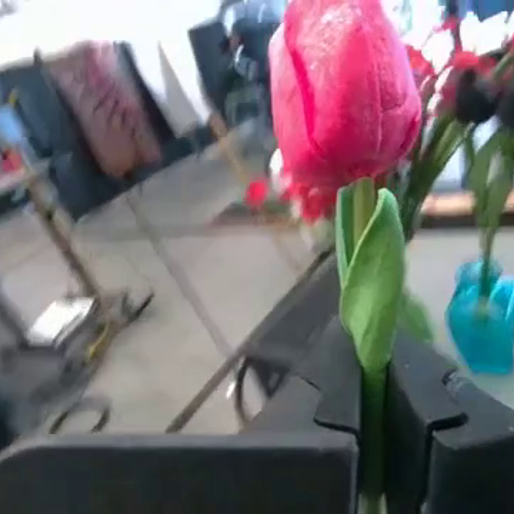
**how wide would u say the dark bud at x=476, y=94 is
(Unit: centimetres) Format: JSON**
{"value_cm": 2.7}

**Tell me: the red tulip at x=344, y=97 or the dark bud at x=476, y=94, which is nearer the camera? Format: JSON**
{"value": "red tulip"}

